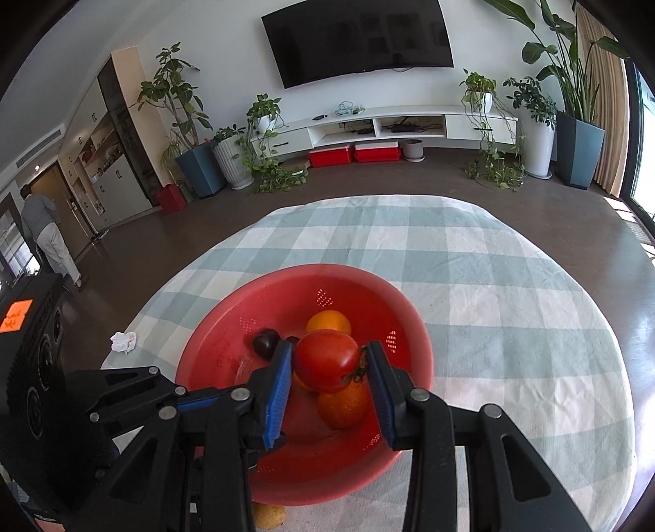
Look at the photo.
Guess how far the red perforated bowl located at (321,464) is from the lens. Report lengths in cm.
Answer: 13.4 cm.
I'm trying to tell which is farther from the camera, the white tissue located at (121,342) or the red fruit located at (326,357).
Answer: The white tissue.
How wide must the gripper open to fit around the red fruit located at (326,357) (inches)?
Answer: 1.2 in.
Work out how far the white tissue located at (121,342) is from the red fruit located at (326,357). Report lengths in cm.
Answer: 35.3 cm.
